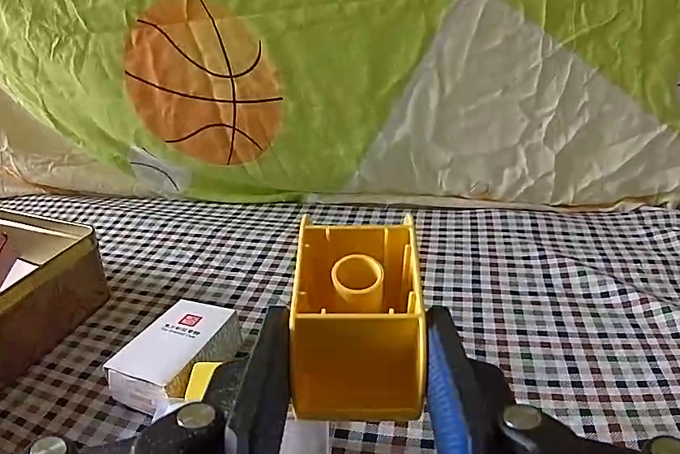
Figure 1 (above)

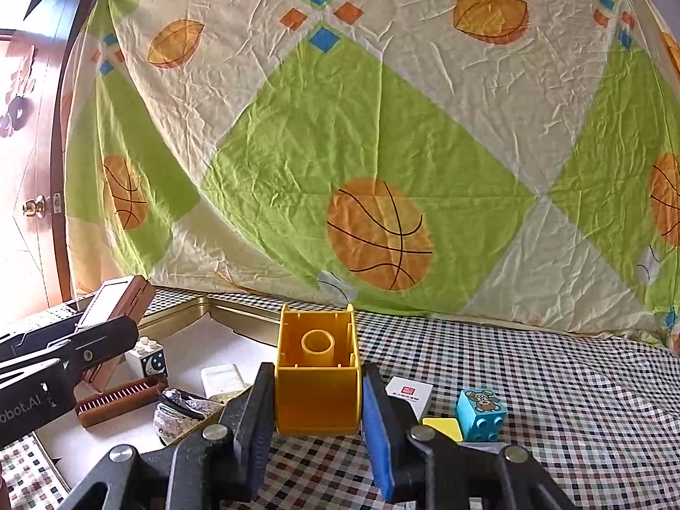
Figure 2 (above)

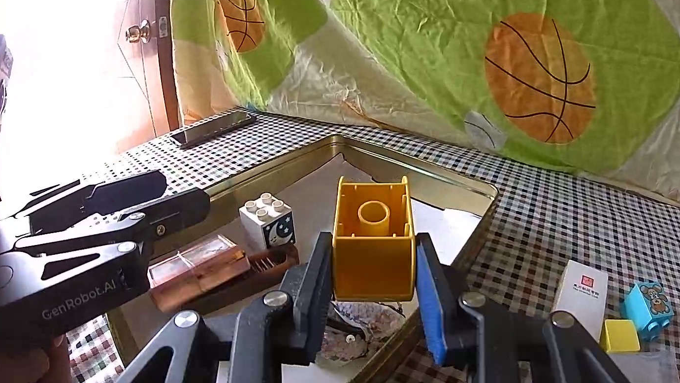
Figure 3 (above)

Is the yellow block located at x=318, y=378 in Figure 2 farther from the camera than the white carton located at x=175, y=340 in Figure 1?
No
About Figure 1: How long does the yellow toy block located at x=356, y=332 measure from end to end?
5.1 centimeters
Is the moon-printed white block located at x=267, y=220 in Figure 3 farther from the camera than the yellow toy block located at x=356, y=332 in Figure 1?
Yes
